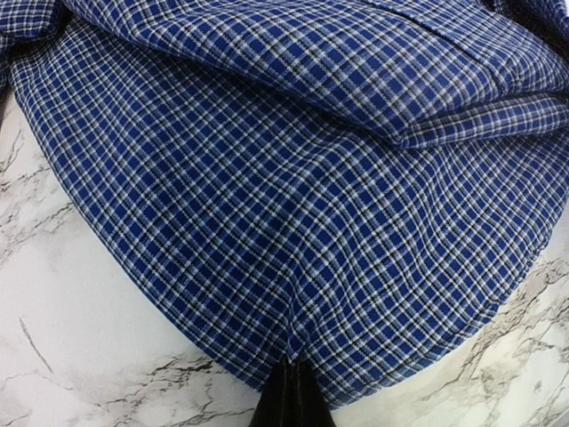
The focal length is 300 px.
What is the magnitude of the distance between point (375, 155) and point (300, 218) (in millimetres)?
35

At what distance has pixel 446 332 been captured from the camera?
0.318ft

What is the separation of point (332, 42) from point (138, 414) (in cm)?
15.7

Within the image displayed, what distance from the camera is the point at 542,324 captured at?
4.10 inches

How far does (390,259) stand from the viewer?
0.10 meters

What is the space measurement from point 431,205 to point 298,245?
5.1 centimetres

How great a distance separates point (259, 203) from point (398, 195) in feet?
0.16

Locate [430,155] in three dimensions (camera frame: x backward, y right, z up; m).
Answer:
(-0.103, 0.053, 0.024)

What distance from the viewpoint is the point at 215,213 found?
101 millimetres

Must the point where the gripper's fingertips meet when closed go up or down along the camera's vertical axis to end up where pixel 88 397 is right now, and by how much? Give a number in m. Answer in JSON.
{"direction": "down", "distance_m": 0.019}

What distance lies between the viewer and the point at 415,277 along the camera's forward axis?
3.88 inches

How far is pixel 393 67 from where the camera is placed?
0.301 feet

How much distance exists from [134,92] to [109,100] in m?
0.01

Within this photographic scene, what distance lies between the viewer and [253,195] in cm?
10.2

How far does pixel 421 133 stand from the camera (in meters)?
0.10

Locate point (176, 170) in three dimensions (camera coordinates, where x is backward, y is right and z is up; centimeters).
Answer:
(-10.1, -4.1, 1.8)

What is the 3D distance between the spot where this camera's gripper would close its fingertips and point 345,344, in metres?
0.02

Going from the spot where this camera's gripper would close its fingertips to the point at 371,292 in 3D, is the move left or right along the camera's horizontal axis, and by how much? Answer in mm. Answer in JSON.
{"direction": "right", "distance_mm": 26}

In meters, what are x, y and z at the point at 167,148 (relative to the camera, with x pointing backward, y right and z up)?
(-0.102, -0.045, 0.026)

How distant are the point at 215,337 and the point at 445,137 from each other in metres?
0.11

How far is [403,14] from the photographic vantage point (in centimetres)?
10.6

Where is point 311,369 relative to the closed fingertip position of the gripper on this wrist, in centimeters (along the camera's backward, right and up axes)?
(0.9, 0.6, 0.7)
